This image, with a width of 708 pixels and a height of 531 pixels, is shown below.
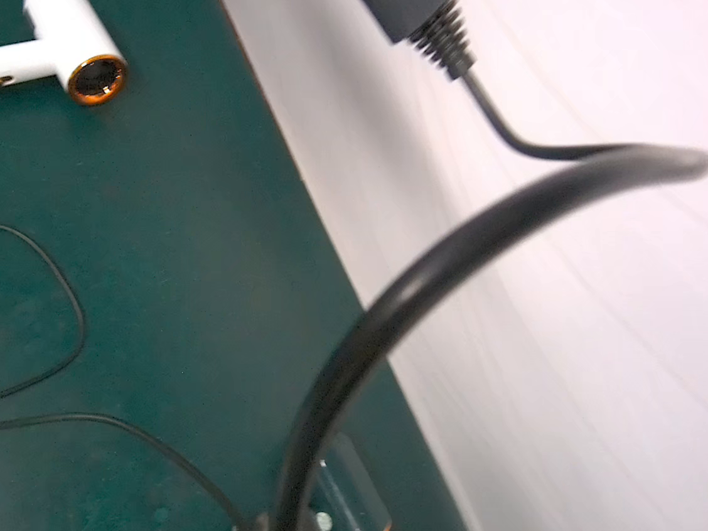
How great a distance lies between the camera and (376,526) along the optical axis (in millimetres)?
480

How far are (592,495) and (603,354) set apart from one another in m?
0.171

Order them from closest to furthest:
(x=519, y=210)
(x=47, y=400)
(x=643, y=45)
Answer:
(x=519, y=210) < (x=47, y=400) < (x=643, y=45)

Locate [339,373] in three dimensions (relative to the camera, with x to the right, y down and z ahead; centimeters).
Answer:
(-0.3, 1.5, 6.3)

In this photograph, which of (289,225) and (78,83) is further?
(289,225)

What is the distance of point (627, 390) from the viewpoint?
0.510 meters

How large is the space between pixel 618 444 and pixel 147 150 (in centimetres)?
65.5

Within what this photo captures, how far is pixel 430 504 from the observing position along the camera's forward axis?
0.643m

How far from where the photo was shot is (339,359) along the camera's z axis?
64 mm

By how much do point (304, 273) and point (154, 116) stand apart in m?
0.298

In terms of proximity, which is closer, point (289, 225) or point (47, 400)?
point (47, 400)

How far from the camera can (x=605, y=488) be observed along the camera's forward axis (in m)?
0.543

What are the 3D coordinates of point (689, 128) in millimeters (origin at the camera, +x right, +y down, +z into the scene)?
(284, -109, 441)

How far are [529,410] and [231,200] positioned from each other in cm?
47.5

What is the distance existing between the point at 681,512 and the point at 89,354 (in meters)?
0.643

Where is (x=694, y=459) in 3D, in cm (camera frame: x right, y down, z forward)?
(33.3, 18.6, 48.6)

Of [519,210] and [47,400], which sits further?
[47,400]

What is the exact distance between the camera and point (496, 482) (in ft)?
2.063

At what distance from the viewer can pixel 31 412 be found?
34.5cm

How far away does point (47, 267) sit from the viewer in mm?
400

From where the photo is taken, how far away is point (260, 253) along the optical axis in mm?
600

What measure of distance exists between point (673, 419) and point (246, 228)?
0.526 metres

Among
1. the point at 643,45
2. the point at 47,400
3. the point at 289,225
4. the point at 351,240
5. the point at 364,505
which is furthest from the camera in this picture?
the point at 351,240
